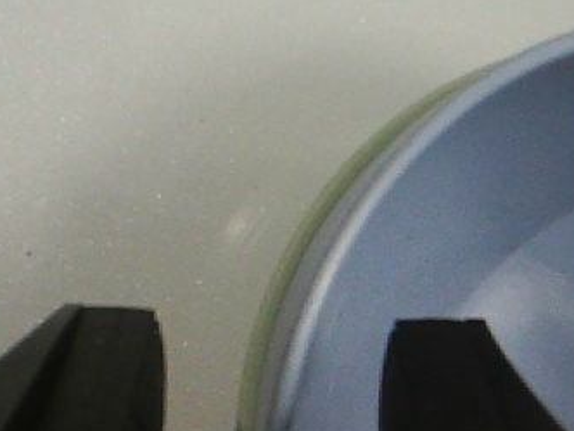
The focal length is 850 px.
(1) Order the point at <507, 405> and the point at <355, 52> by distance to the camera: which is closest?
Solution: The point at <507, 405>
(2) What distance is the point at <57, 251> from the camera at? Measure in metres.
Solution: 0.188 m
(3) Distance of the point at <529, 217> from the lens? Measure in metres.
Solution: 0.173 m
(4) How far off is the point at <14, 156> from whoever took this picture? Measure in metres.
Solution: 0.186 m
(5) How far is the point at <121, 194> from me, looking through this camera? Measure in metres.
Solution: 0.190 m
